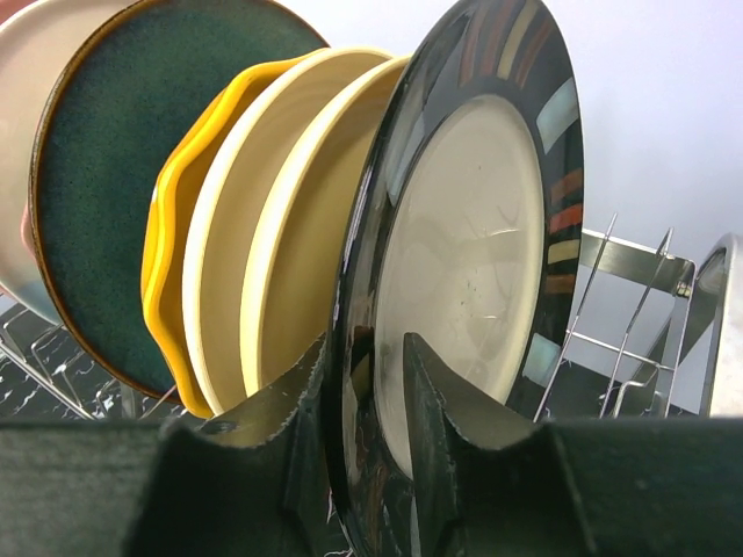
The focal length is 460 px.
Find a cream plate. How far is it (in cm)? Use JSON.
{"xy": [40, 40], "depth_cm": 21.9}
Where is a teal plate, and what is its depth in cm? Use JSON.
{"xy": [143, 78], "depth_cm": 19.1}
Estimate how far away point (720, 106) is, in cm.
34.3
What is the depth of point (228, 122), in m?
0.168
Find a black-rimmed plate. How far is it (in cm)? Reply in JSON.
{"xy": [462, 250], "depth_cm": 18.9}
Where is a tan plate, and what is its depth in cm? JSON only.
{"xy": [249, 161], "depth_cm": 15.2}
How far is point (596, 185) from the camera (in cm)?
44.1
